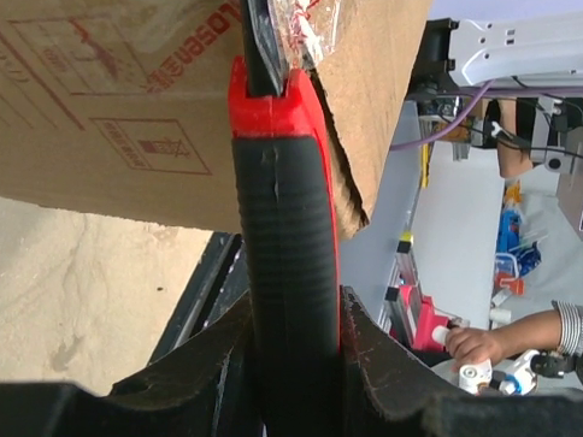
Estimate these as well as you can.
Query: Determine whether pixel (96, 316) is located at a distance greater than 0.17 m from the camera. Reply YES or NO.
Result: YES
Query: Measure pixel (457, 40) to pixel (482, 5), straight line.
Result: about 0.349 m
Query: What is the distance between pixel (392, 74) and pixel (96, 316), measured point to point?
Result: about 0.236 m
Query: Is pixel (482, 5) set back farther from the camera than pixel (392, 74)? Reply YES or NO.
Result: YES
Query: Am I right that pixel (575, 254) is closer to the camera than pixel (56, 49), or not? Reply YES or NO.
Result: NO
